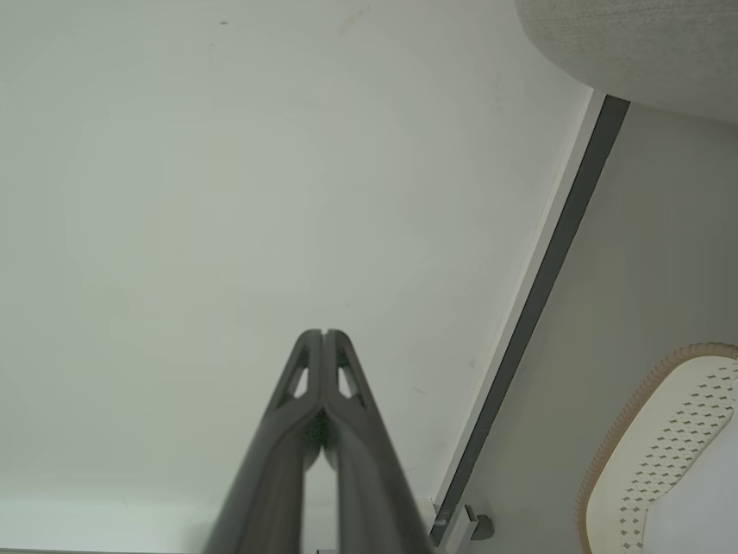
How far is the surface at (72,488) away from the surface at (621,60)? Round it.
Approx. 122cm.
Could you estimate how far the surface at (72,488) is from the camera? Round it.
Approx. 88cm.
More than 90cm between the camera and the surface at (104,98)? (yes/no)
No.
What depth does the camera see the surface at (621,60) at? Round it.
Approx. 29cm.
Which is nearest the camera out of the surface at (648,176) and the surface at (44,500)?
The surface at (648,176).
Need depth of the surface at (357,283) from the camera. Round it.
Approx. 75cm.
